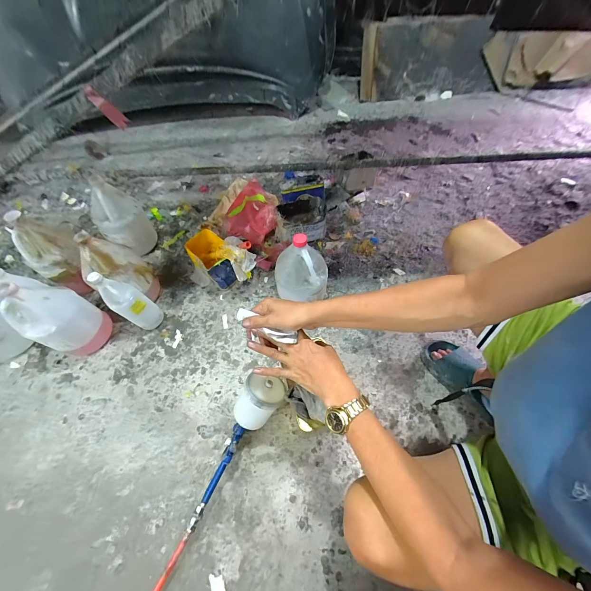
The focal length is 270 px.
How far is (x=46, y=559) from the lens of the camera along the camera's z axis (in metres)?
0.59

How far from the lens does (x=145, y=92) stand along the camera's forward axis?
1.31 metres

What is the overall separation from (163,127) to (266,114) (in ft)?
1.79

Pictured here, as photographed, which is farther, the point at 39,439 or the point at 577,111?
the point at 577,111

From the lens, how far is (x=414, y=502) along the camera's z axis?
0.31 metres

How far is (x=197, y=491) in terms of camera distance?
2.144 ft

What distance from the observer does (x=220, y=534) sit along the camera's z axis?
0.61 m

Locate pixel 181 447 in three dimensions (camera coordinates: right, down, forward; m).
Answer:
(-0.297, 0.396, 0.703)

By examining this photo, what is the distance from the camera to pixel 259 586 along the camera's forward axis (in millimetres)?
565

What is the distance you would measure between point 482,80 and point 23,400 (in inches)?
92.42

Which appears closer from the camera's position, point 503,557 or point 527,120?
point 503,557

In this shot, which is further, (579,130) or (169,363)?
(579,130)

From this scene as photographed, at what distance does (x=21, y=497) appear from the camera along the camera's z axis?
649 millimetres

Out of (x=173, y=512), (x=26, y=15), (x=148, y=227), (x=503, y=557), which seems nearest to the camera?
(x=503, y=557)

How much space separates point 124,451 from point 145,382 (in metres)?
0.17

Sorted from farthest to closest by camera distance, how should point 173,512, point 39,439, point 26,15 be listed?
point 26,15 → point 39,439 → point 173,512

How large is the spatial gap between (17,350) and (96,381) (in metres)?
0.27

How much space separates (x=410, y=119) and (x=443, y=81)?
0.26 metres

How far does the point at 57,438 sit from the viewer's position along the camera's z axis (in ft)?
2.35

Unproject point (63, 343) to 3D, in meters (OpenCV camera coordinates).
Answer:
(-0.634, 0.131, 0.738)

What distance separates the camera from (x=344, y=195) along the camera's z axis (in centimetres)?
109.0

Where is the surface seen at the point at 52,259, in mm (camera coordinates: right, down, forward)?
(-724, -108, 804)

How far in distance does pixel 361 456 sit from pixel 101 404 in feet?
2.47
